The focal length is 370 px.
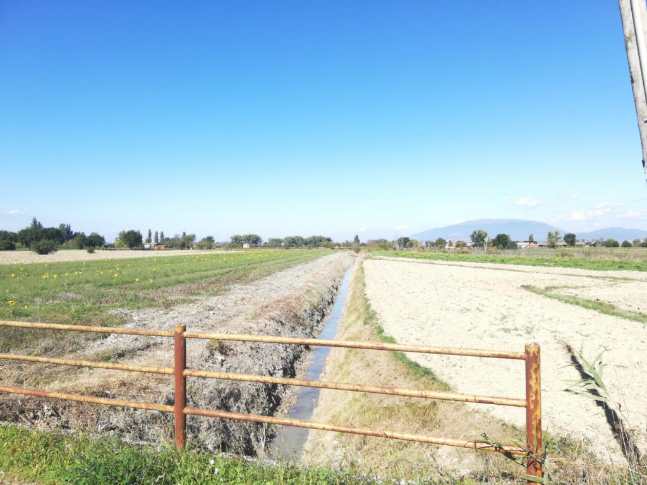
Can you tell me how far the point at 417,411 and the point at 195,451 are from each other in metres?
4.45

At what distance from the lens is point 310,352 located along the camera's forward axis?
45.0ft

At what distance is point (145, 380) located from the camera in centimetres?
744

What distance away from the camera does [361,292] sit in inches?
931

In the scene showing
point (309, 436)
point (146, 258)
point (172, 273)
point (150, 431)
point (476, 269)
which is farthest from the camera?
point (146, 258)

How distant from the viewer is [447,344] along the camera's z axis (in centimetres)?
1072

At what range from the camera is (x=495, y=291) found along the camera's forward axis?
22.2 metres

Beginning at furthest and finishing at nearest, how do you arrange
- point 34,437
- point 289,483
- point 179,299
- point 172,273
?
1. point 172,273
2. point 179,299
3. point 34,437
4. point 289,483

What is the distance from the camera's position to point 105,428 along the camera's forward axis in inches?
227

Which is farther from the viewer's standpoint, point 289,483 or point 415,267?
point 415,267

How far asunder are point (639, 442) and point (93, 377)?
30.8ft

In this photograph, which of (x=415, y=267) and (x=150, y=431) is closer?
(x=150, y=431)

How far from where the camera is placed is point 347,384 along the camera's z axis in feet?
12.2

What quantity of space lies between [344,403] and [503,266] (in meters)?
42.2

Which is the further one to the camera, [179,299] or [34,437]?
[179,299]

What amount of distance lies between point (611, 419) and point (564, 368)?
2559 mm

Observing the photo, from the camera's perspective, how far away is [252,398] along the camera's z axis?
8312mm

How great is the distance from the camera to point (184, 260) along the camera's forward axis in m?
47.4

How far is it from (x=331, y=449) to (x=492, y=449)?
396 cm

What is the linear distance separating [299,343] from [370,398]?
488cm

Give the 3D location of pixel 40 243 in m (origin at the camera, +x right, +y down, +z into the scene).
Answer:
(-47.21, 0.16, 61.25)

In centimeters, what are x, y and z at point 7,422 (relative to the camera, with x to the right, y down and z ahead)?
(-395, 225, 460)

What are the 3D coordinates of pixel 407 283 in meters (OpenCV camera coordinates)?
(6.14, 3.01, 26.77)
